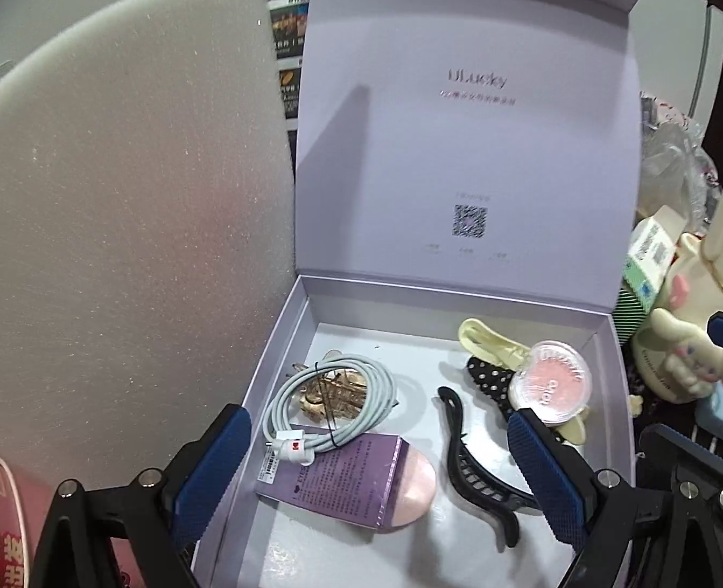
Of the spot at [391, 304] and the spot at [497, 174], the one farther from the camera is the spot at [391, 304].
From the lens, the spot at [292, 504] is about 15.5 centimeters away.
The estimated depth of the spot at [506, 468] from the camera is 17.7 centimeters.
